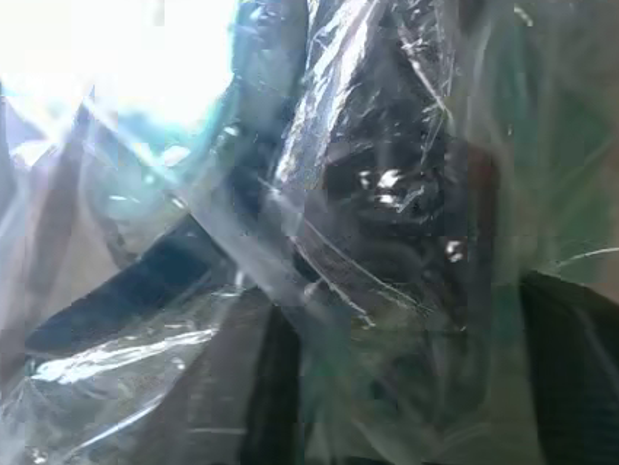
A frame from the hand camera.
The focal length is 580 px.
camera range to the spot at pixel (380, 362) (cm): 8.6
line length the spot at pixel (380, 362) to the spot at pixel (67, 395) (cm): 6.2
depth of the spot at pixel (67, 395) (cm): 10.9
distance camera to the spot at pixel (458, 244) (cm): 8.2
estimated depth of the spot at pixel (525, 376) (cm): 8.7
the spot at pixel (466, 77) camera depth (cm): 9.1
